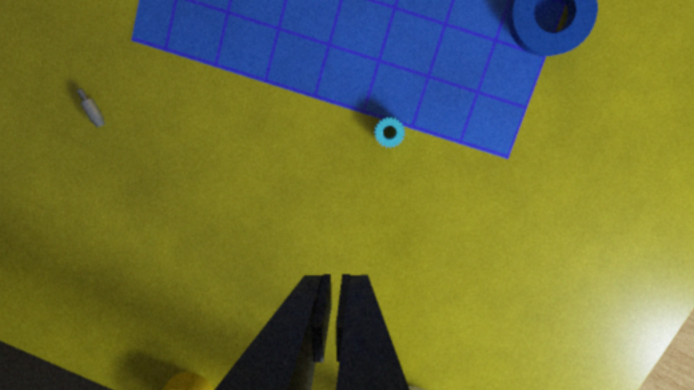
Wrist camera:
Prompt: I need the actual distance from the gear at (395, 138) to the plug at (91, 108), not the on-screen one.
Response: about 10.0 in

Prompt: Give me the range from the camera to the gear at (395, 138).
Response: about 16.4 in

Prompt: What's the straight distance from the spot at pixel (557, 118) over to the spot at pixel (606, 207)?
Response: about 3.6 in

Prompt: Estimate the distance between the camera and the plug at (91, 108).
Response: about 17.2 in

